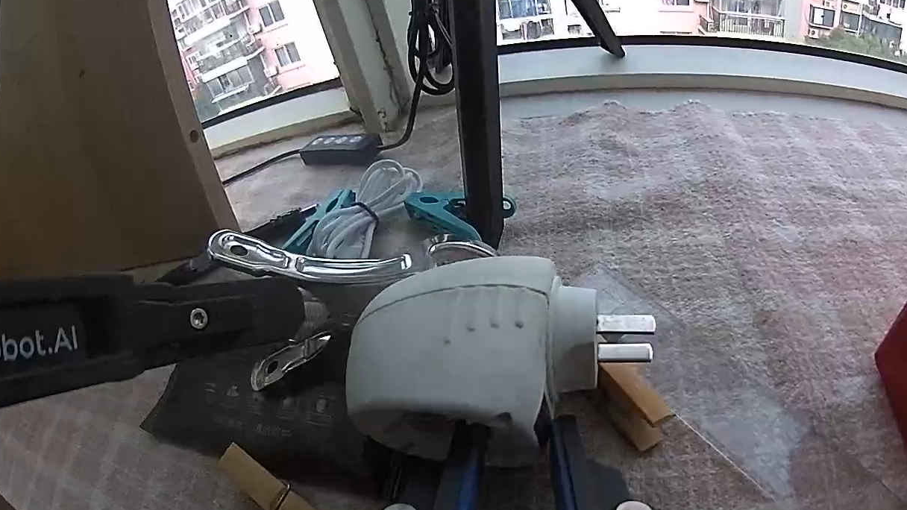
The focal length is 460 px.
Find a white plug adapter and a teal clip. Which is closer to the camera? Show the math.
White plug adapter: pixel (479, 340), depth ~ 10.1 cm
Teal clip: pixel (441, 209), depth ~ 20.3 cm
Compare the depths: 10.1 < 20.3
Closer to the camera: white plug adapter
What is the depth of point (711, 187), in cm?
20.6
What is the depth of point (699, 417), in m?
0.137
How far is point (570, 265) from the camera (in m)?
0.187
